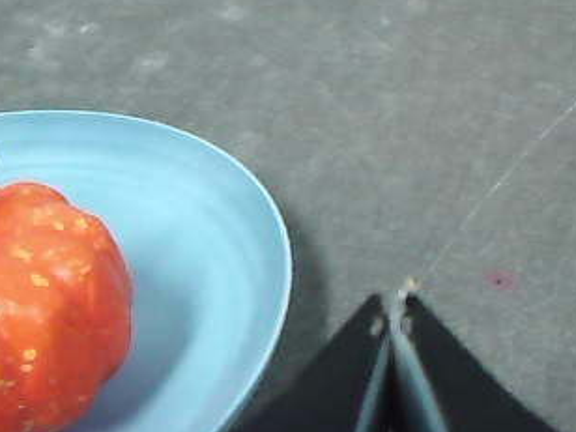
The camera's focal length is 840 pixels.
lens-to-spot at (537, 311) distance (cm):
28.4
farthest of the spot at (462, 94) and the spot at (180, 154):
spot at (462, 94)
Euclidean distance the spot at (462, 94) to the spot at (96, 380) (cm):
22.2
